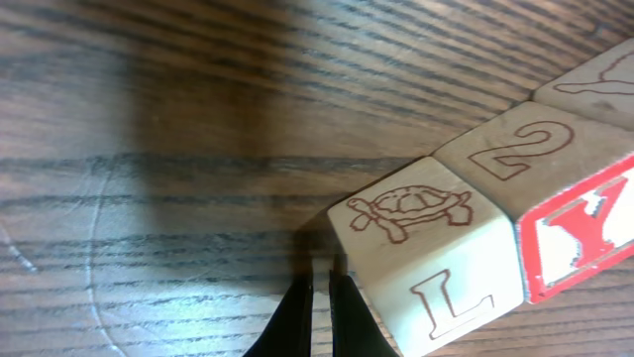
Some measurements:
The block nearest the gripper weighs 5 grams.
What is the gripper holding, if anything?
Nothing
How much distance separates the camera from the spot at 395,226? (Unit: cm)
7.4 cm
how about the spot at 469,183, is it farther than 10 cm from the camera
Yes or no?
no
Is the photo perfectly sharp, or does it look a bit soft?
A bit soft
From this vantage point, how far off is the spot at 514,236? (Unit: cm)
6.5 cm
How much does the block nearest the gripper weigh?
5 grams
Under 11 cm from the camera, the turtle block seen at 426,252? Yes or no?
yes
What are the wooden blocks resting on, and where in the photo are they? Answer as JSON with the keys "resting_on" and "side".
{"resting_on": "wood-grain surface", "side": "right"}
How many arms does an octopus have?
Eight
